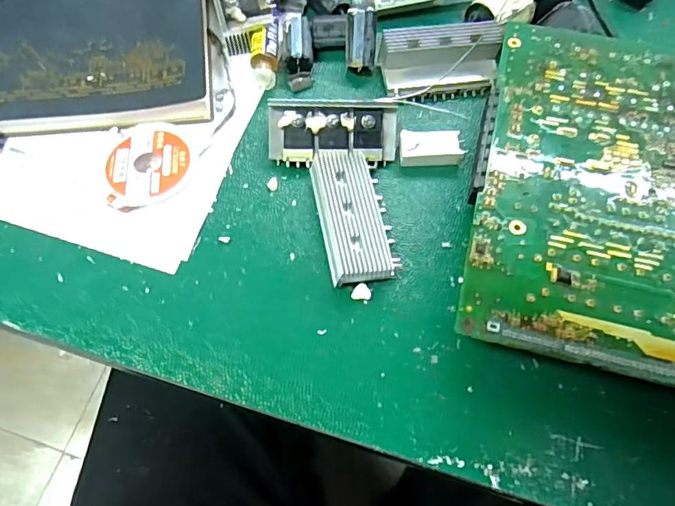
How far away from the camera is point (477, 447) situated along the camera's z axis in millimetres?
223

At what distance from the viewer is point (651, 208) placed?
233mm

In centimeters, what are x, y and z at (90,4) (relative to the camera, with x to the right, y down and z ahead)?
(-15.0, -15.1, 30.7)

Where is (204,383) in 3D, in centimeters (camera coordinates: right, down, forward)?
(-6.0, 5.9, 23.0)

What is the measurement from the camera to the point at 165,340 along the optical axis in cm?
23.6

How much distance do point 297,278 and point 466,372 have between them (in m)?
0.09

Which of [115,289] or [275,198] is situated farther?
[275,198]

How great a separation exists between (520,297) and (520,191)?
0.180 ft

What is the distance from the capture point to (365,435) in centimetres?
22.3

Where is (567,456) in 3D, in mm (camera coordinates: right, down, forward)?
(102, 90, 223)

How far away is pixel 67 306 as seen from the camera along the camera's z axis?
0.24 m

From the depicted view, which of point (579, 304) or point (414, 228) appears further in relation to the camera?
point (414, 228)

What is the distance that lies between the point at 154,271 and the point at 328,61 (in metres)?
0.17

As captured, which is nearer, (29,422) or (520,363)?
(520,363)

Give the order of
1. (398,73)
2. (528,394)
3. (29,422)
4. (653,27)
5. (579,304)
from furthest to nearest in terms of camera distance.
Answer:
(29,422) > (653,27) > (398,73) > (528,394) > (579,304)

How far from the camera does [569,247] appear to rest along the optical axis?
0.736 feet

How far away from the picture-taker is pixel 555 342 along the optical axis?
20.4 cm

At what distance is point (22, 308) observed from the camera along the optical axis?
239mm

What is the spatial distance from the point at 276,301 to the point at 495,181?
0.397 feet

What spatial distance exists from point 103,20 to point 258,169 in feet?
0.44

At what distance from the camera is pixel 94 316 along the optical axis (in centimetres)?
23.9

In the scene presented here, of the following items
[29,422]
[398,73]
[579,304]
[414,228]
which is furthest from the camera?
[29,422]

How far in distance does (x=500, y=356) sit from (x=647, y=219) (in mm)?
92
